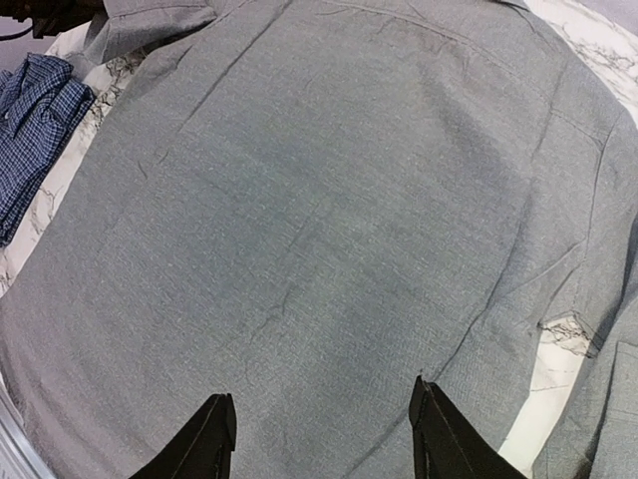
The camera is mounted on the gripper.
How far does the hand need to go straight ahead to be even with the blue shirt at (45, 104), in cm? ~27.4cm
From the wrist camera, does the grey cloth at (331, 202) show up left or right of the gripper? right
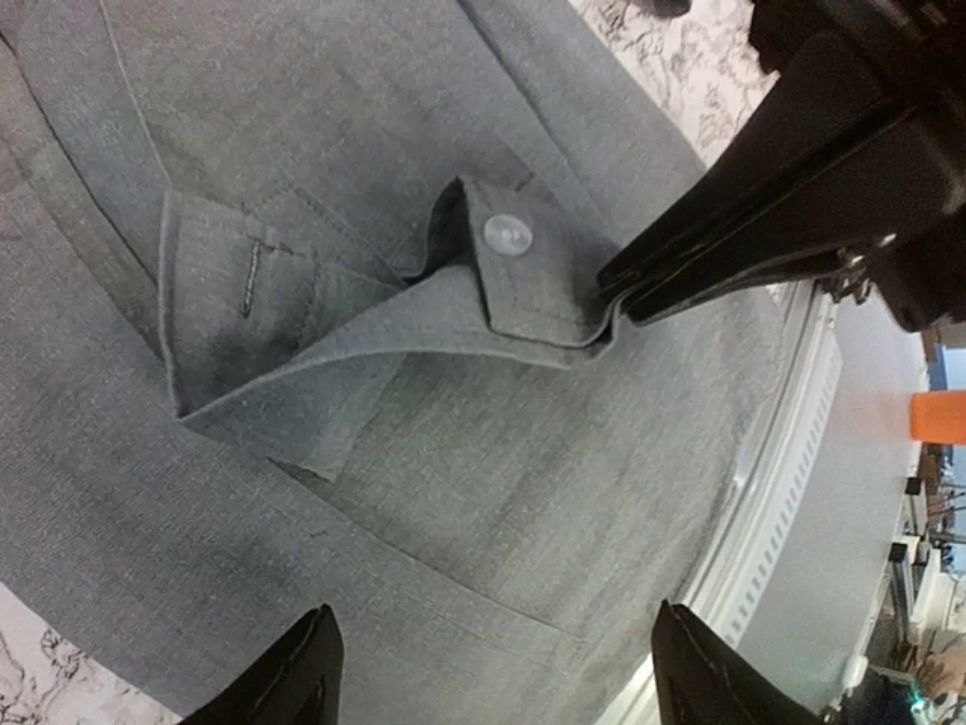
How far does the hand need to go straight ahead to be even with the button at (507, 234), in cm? ~5.6cm
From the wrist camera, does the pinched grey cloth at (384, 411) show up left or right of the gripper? left
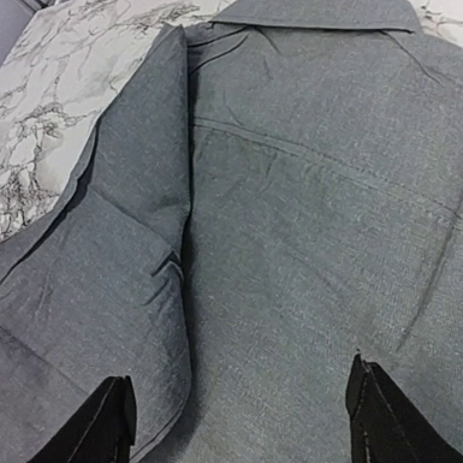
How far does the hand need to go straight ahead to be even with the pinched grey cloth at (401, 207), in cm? ~10.0cm
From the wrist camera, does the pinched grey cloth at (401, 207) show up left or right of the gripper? right
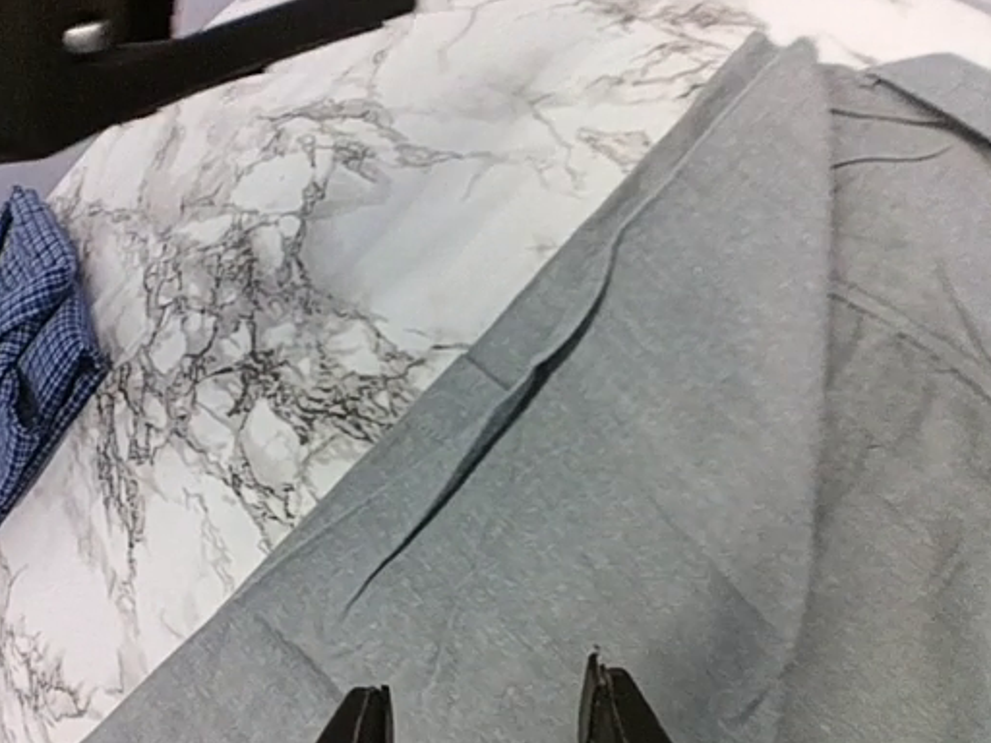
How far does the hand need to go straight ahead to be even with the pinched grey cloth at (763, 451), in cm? ~6.9cm
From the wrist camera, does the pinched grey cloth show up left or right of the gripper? right
